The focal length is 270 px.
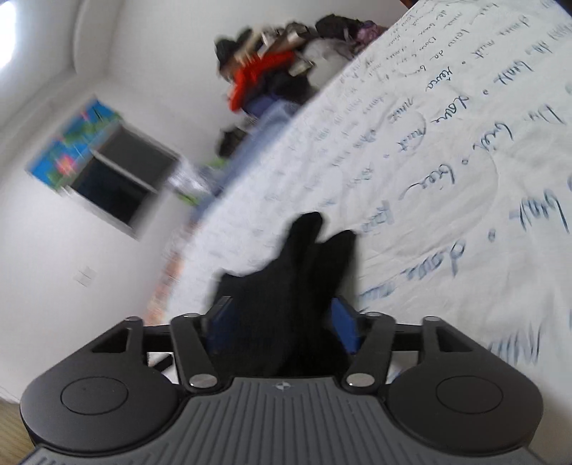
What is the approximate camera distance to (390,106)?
0.29 m

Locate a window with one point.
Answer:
(118,185)

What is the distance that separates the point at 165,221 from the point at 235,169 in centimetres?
150.8

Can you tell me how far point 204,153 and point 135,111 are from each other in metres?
1.13

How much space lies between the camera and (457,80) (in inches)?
7.61

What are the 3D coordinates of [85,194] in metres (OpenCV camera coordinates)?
(-2.096, -0.507, 2.213)

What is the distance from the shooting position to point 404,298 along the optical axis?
15.6 centimetres

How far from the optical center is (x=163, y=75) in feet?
8.26

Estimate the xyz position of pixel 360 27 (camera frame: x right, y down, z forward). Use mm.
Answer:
(616, -1769, 1607)

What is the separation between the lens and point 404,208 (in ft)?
0.64

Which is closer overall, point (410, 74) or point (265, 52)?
point (410, 74)

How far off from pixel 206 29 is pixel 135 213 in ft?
6.81

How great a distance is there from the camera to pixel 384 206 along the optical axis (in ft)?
0.71

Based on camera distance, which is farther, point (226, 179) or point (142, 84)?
point (142, 84)

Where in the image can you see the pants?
(304, 279)

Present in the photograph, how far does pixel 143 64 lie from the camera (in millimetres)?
2388

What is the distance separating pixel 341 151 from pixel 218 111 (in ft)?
10.10

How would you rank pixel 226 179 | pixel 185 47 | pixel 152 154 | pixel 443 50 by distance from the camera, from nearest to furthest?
pixel 443 50 → pixel 226 179 → pixel 185 47 → pixel 152 154

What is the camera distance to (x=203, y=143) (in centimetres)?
312.7
